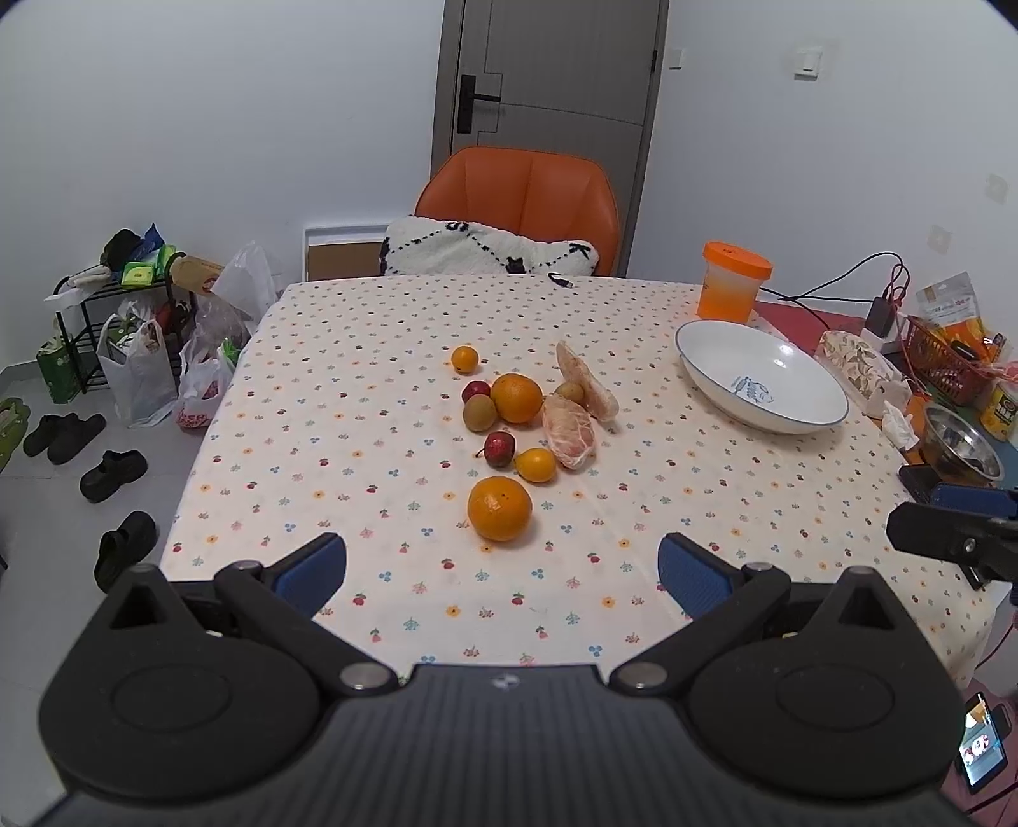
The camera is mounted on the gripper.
Splitting the photo down the middle, which half would be safe to throw away if the orange-lidded translucent container at <733, 277> is needed, left or right? Answer: left
Does the left half of the photo contain less or more of the bowl at <758, 377> than the right half? Answer: less
Gust hitting the orange-lidded translucent container at <733, 277> on its outward-facing side: would it move right or left in the photo? Answer: left
The bowl at <758, 377> would end up on which side, right or left, if the picture were turned through 360°? Answer: right
